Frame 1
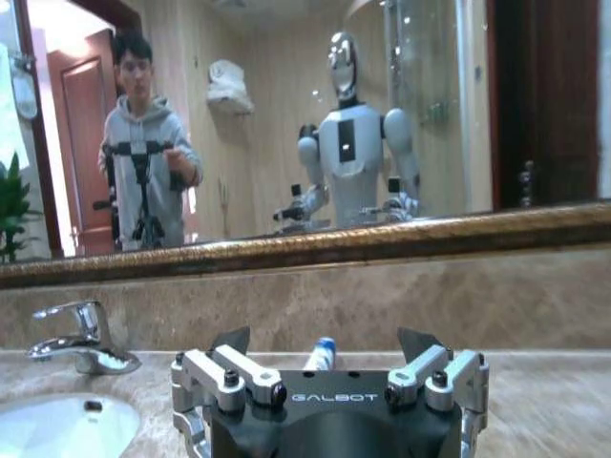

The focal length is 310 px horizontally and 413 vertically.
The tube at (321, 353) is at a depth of 0.51 meters.
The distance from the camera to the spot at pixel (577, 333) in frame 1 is 0.49 meters.
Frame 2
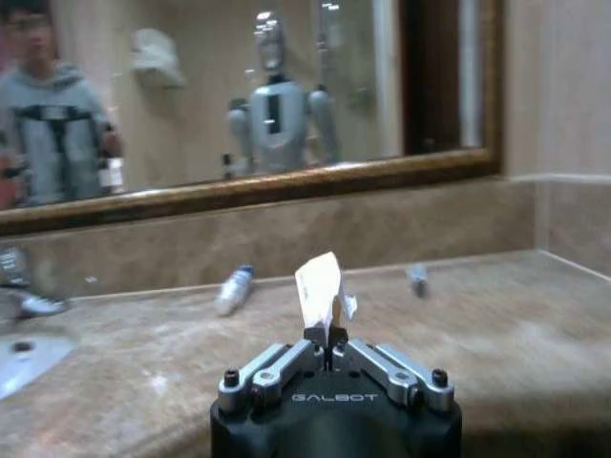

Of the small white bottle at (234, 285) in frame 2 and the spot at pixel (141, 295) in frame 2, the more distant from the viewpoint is the spot at pixel (141, 295) in frame 2.
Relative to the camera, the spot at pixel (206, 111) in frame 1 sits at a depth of 2.52 meters.
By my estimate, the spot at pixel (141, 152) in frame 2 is 2.50 meters from the camera.
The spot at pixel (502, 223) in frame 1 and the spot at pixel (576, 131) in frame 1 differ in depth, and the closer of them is the spot at pixel (502, 223) in frame 1.
